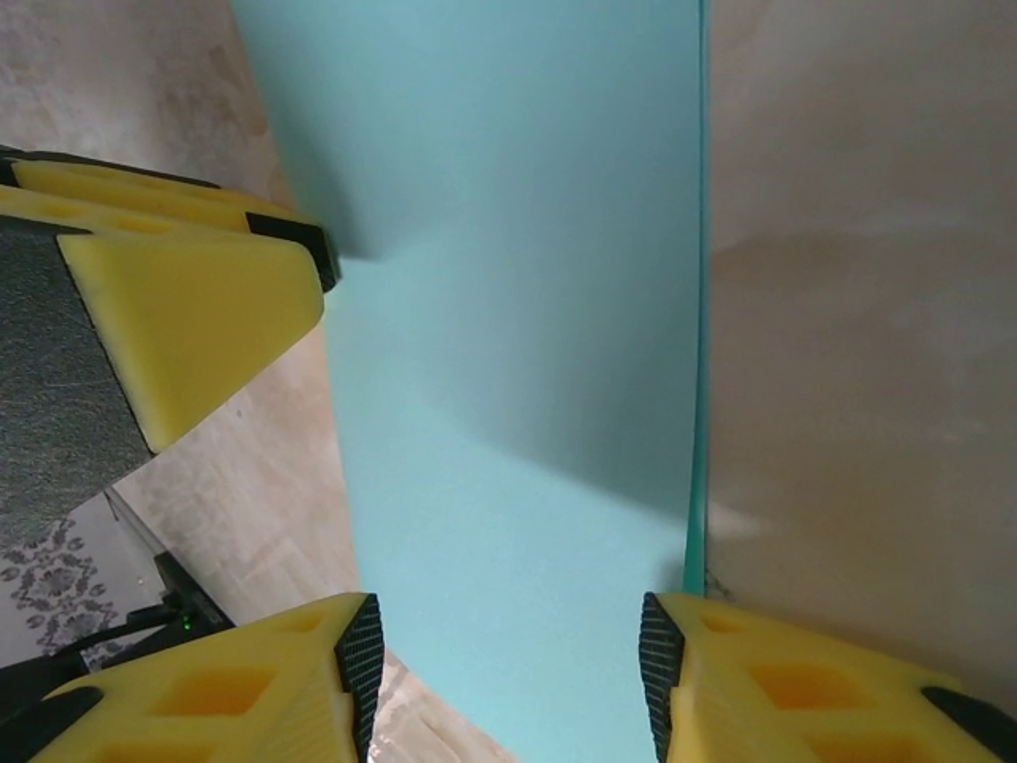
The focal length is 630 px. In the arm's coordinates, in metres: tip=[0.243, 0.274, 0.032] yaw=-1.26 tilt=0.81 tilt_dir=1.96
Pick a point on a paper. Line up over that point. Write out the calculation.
Paper: at (509, 318)
Spot straight below the gripper: (602, 553)
Offset right in the image ≈ -0.022 m
Offset up in the image ≈ 0.036 m
Image right, in the arm's axes = (cos(yaw), sin(yaw)) = (cos(-1.26), sin(-1.26)) = (0.306, -0.952)
Image up, in the arm's axes = (-sin(yaw), cos(yaw)) = (0.952, 0.306)
Move = offset right * image right + offset up * image up = -0.022 * (0.306, -0.952) + 0.036 * (0.952, 0.306) = (0.028, 0.032) m
Goal = tip + move = (0.243, 0.274) + (0.028, 0.032) = (0.271, 0.306) m
Distance to move = sqrt(0.028^2 + 0.032^2) = 0.043 m
Lined up before the move (within 0.02 m)? 0.043 >= 0.02, so no
